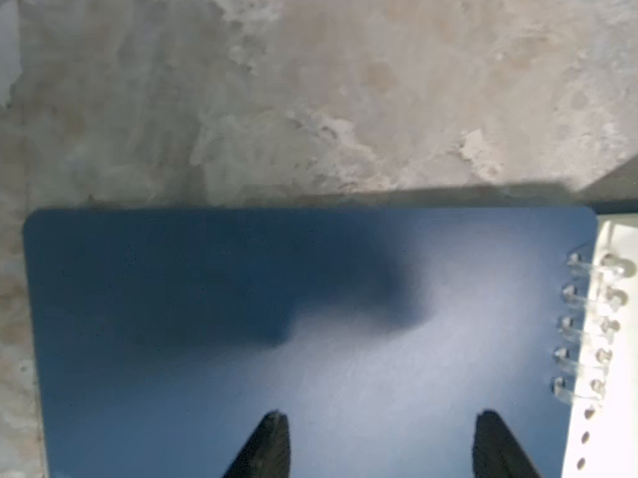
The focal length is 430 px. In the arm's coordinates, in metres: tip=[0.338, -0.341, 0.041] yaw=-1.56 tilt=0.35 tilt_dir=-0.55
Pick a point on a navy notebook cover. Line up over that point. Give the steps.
Navy notebook cover: at (369, 322)
Going straight down, the gripper lands at: (361, 346)
Gap right in the picture ≈ 0.002 m
Gap up in the picture ≈ 0.007 m
Picture right, in the arm's axes = (cos(yaw), sin(yaw)) = (cos(-1.56), sin(-1.56)) = (0.011, -1.000)
Picture up, in the arm's axes = (-sin(yaw), cos(yaw)) = (1.000, 0.011)
Move = gap right * picture right + gap up * picture up = 0.002 * (0.011, -1.000) + 0.007 * (1.000, 0.011) = (0.007, -0.002) m
Target = tip + move = (0.338, -0.341) + (0.007, -0.002) = (0.345, -0.343) m
Length of the move = sqrt(0.007^2 + (-0.002)^2) = 0.007 m
Lined up before the move (within 0.02 m)? 0.007 < 0.02, so yes
